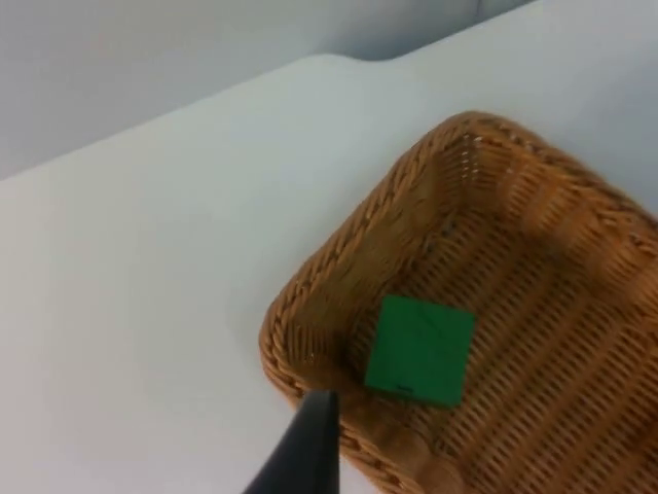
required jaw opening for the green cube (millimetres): 46
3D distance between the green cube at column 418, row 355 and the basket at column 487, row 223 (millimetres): 110
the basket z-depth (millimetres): 387
